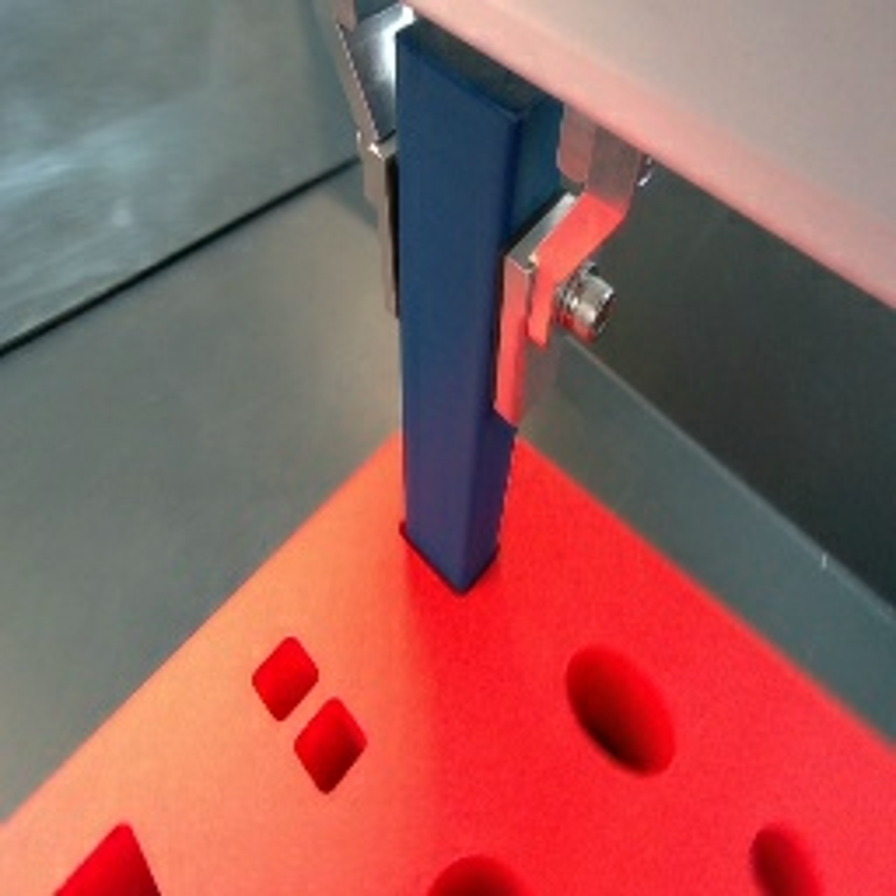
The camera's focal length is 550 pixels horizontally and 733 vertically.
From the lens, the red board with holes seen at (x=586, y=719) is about 8.0in away.
